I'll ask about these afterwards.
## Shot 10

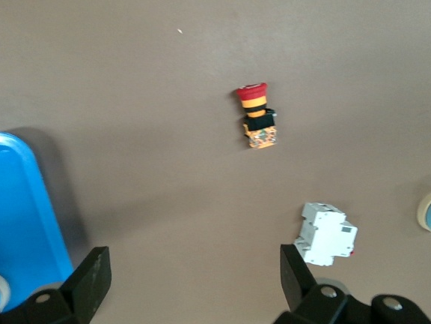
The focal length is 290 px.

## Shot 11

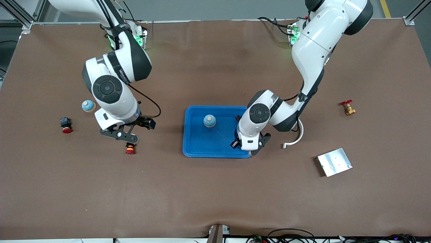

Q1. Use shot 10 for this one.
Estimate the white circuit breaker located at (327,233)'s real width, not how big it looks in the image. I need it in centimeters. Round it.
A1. 7

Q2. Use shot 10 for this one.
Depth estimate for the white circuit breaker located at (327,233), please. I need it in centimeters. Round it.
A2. 39

